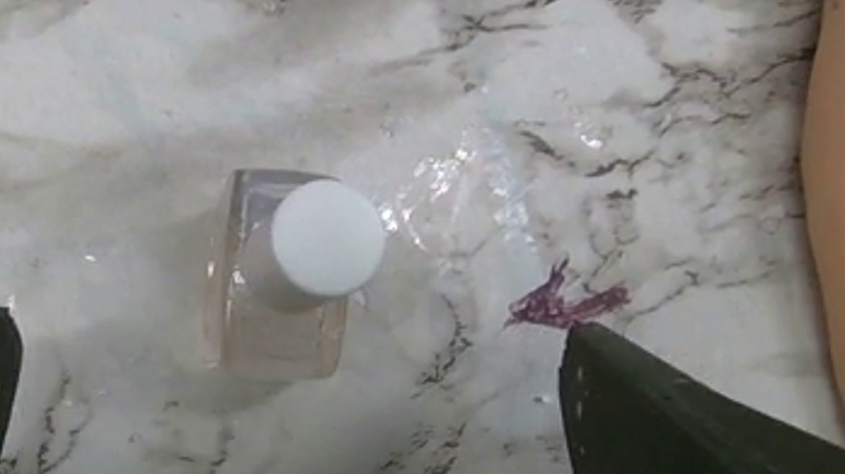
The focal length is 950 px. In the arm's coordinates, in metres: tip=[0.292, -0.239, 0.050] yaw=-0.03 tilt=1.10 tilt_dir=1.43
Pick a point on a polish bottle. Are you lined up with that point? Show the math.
Polish bottle: at (299, 240)
Spot straight below the gripper: (278, 348)
Error right in the picture ≈ -0.002 m
Error up in the picture ≈ 0.011 m
Picture right, in the arm's axes = (cos(yaw), sin(yaw)) = (cos(-0.03), sin(-0.03)) = (1.000, -0.030)
Picture up, in the arm's axes = (-sin(yaw), cos(yaw)) = (0.030, 1.000)
Move = error right × picture right + error up × picture up = -0.002 × (1.000, -0.030) + 0.011 × (0.030, 1.000) = (-0.002, 0.011) m
New position = tip + move = (0.292, -0.239) + (-0.002, 0.011) = (0.290, -0.228) m
Length of the move = √((-0.002)² + 0.011²) = 0.011 m
Lined up (within 0.02 m)? 0.011 < 0.02, so yes
